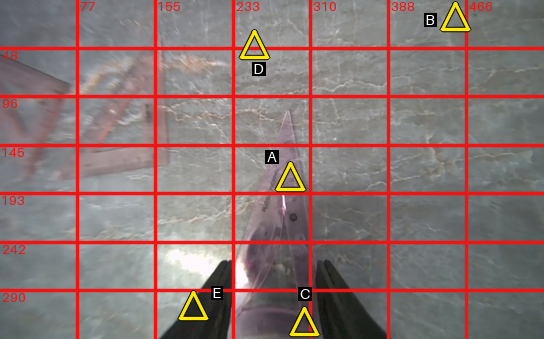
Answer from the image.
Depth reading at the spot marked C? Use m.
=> 0.105 m or so.
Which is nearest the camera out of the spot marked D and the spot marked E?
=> The spot marked E is nearer.
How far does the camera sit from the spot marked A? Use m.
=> It's 0.113 m away.
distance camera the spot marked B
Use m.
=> Looks like 0.109 m.
